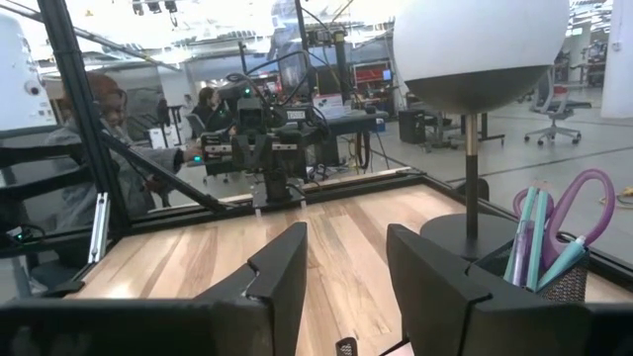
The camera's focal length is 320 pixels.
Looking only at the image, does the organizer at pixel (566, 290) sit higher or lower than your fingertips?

lower

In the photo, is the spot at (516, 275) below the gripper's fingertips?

yes

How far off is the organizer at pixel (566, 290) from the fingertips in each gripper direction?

right 0.192 m, then down 0.119 m, then forward 0.116 m

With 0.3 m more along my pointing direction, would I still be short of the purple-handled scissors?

no

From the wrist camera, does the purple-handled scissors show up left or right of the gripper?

right

